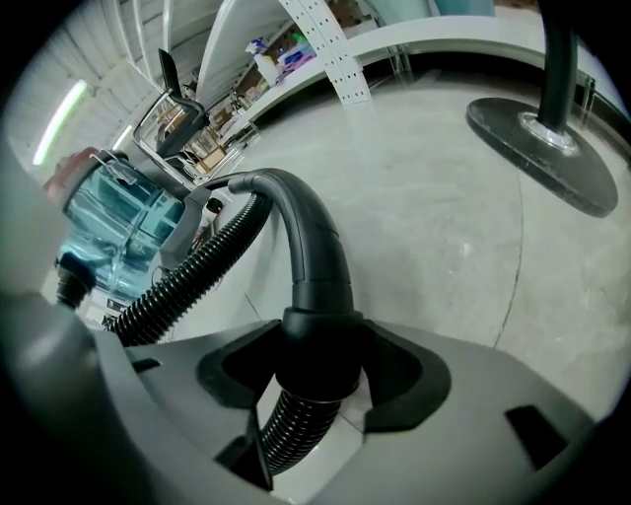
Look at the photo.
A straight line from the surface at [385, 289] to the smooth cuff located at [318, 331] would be 2.7 in long.
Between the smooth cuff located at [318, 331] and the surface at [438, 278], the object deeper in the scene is the surface at [438, 278].
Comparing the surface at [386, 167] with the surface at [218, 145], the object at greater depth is the surface at [218, 145].
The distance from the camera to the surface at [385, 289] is 4.6 in.
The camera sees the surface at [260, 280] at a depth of 7.4 in.
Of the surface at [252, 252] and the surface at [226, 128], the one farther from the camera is the surface at [226, 128].
